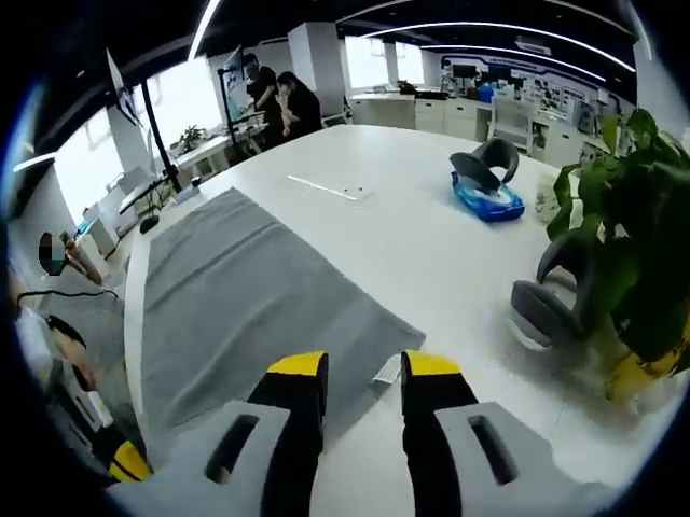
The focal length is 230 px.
- Say the depth of the spot at pixel (x=207, y=326). (in millimetres) Roughly is fine.
- 256 millimetres
- Give the 3D distance separating the spot at pixel (x=207, y=326) and the spot at pixel (x=273, y=240). (in millimetres) Roughly is fine.
- 190 millimetres
- The spot at pixel (x=199, y=358) closer than the spot at pixel (x=273, y=240)?
- Yes
- Depth comparison between the spot at pixel (x=532, y=318) and the spot at pixel (x=438, y=218): which is farther?
- The spot at pixel (x=438, y=218)
- I want to know how far the spot at pixel (x=261, y=400) is from the camera. (in millimetres) Roughly is fine.
- 60 millimetres
- How far is the spot at pixel (x=225, y=232) from me, looking through this camera, in millimetres? Roughly is fine.
- 435 millimetres
- Between the spot at pixel (x=225, y=232) and the spot at pixel (x=532, y=318), what's the distance, in millimetres? Roughly is fine.
- 537 millimetres
